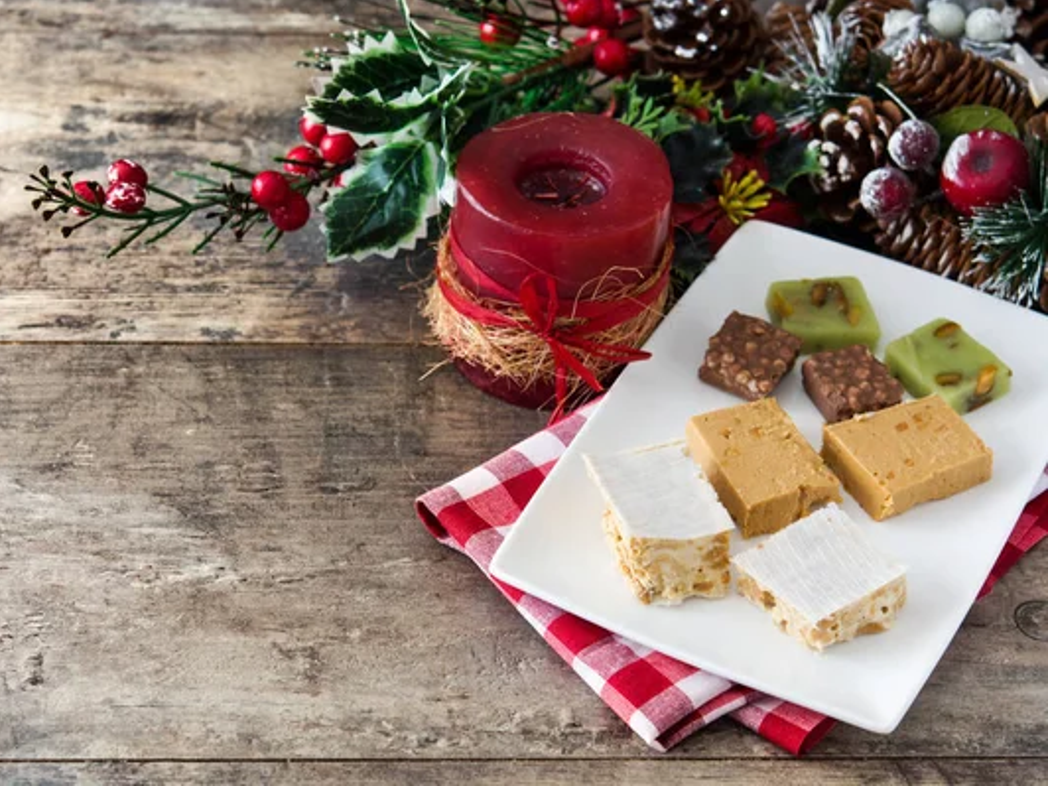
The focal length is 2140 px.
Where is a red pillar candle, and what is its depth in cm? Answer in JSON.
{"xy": [560, 203], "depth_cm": 71.4}
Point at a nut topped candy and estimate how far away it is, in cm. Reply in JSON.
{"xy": [948, 365], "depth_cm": 71.5}
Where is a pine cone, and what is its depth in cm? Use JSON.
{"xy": [954, 81], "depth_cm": 76.8}
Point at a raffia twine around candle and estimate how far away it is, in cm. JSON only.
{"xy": [530, 345], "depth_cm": 71.4}
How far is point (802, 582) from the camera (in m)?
0.64
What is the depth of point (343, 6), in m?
0.92
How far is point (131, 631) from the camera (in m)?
0.66
